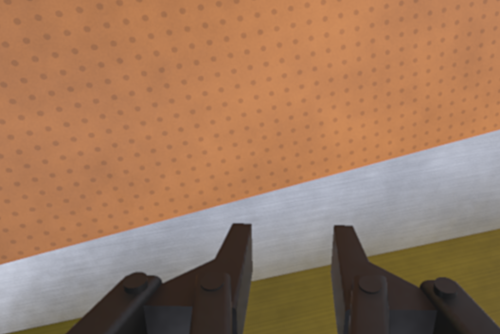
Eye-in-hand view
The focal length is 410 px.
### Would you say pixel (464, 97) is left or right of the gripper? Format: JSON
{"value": "right"}

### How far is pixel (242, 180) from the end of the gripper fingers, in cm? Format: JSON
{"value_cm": 14.1}

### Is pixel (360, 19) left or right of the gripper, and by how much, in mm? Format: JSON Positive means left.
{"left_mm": -35}

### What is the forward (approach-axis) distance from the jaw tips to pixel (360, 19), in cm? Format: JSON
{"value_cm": 13.4}

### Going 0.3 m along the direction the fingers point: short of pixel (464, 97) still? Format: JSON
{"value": false}

